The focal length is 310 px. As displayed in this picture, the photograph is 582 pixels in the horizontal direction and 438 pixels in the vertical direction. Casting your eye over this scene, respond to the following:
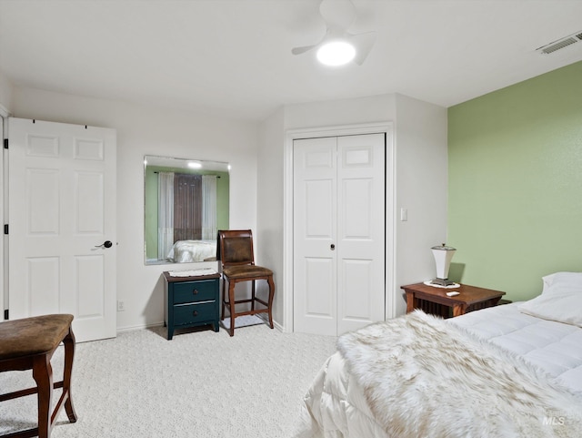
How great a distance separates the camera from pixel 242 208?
13.3 feet

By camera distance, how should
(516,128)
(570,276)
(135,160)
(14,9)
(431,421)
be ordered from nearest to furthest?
(431,421) → (14,9) → (570,276) → (516,128) → (135,160)

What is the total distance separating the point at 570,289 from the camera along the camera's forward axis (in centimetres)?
209

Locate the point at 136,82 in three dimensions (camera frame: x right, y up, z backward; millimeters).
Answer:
(-1433, 1268, -2891)

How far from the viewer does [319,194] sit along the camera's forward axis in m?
3.37

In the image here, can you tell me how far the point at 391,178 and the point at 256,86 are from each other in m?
1.59

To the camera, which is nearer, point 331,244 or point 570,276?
point 570,276

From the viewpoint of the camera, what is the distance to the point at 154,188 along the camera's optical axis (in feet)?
11.7

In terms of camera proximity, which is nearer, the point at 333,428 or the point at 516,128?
the point at 333,428

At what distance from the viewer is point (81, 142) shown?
121 inches

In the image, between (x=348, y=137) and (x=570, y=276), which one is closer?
(x=570, y=276)

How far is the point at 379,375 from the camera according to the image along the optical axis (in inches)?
45.7

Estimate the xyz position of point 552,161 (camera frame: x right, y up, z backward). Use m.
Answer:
(2.17, 0.47, -2.58)

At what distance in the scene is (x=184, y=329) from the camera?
11.4 ft

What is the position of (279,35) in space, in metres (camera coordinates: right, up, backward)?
(-0.08, 1.26, -2.13)

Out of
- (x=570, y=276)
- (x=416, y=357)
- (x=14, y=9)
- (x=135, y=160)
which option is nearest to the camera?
(x=416, y=357)

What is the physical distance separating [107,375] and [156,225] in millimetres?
1621

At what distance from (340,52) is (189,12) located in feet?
3.14

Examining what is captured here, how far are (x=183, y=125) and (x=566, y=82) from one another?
370cm

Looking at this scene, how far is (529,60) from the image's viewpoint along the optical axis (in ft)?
7.95

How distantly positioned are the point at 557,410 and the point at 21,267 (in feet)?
12.5

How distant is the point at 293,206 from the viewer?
3.46 metres

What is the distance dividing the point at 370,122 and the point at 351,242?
124 cm
